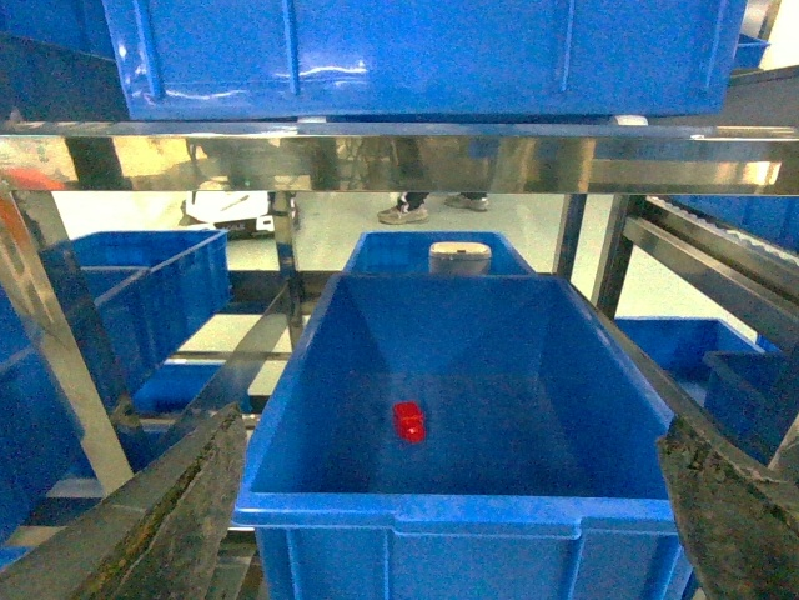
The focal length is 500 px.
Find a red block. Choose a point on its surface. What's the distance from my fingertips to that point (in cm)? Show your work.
Where the fingertips would meet: at (450, 425), depth ≈ 10.1 cm
Red block: at (407, 420), depth ≈ 66.0 cm
Forward = object depth - fingertip depth = 66.0 - 10.1 = 55.9 cm
Right of the fingertips ≈ -0.7 cm
Down from the fingertips ≈ 12.0 cm
Distance = √(forward² + right² + down²) = √(55.9² + (-0.7)² + 12.0²) = 57.2 cm
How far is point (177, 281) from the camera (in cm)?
92.3
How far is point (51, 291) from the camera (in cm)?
39.1
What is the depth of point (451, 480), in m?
0.607
